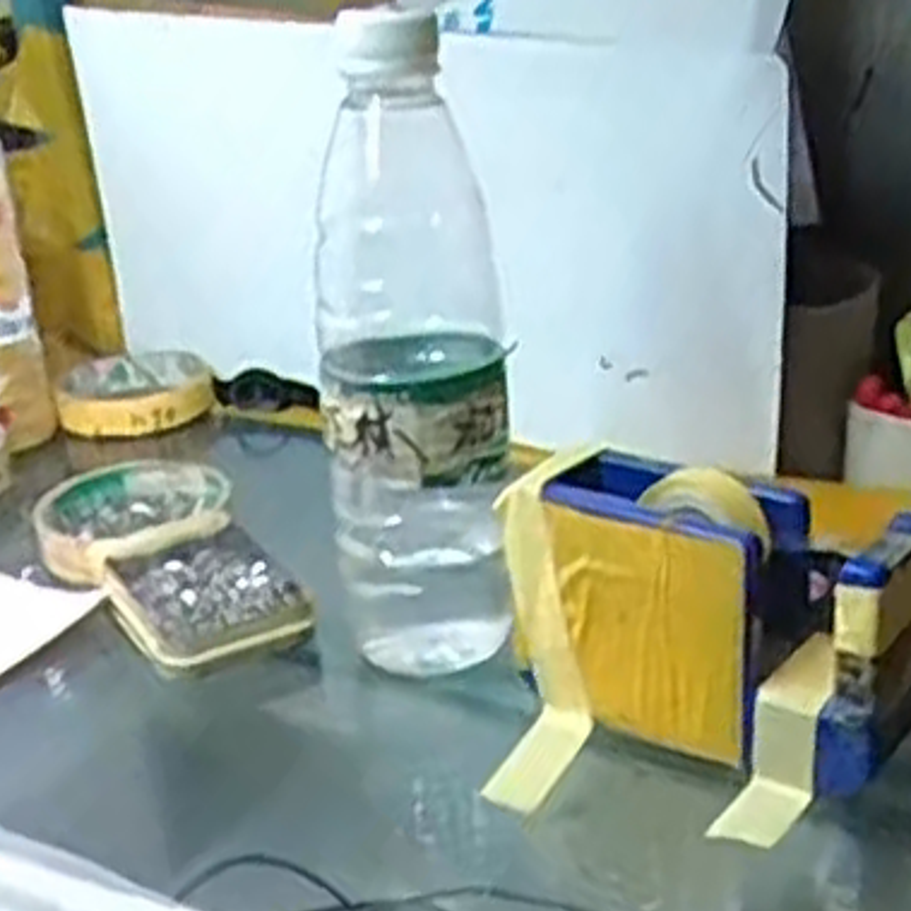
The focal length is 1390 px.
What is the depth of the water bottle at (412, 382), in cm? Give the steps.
Opposite edges: (391, 8), (433, 676)
Real size: about 23.3 cm
Size in the image = sqrt((433 - 391)^2 + (676 - 8)^2) = 669 px
Distance from the camera = focal length * real size / size in the image = 1390 * 23.3 / 669 = 48.4 cm
